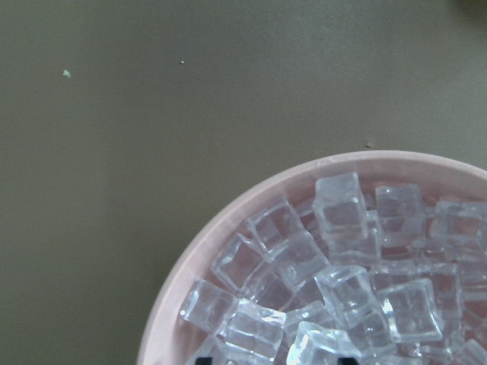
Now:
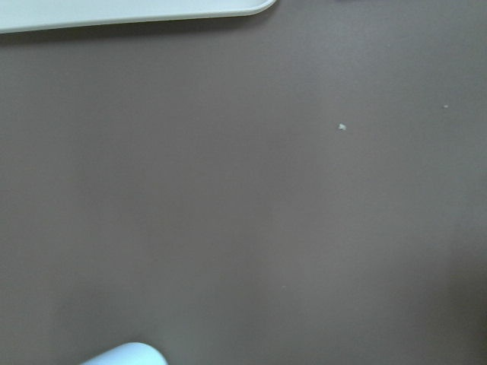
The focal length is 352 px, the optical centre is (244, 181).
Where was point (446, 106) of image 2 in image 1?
[183, 62]
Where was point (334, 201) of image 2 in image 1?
[44, 156]
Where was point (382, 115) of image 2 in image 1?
[112, 65]
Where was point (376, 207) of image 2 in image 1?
[88, 166]
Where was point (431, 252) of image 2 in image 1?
[138, 222]
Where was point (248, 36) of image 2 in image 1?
out of view
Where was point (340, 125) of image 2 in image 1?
[64, 72]
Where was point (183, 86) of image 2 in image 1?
out of view
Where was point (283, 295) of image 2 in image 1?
out of view
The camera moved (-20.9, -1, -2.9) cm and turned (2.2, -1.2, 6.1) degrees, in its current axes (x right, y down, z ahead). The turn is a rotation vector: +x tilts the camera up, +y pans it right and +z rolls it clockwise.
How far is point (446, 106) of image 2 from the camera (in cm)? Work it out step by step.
Match in image 1: (183, 62)
Lens distortion: small
Without the rotation = (183, 62) rotated by (-2.2, 1.2, -6.1) degrees = (180, 84)
Parallax in x = 180 - 446 = -266 px
Pixels from centre = 180 - 244 = -64 px
Depth = (focal length · move right - pixels from centre · move ahead) / parallax = (352 · (-20.9) - (-64) · (-2.9)) / (-266) = (-7356.8 - 185.6) / (-266) = -7542.4 / (-266) = 28.4 cm
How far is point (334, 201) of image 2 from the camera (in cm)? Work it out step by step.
Match in image 1: (44, 156)
Lens distortion: small
Without the rotation = (44, 156) rotated by (-2.2, 1.2, -6.1) degrees = (53, 190)
Parallax in x = 53 - 334 = -281 px
Pixels from centre = 53 - 244 = -191 px
Depth = (focal length · move right - pixels from centre · move ahead) / parallax = (352 · (-20.9) - (-191) · (-2.9)) / (-281) = (-7356.8 - 553.9) / (-281) = -7910.7 / (-281) = 28.2 cm
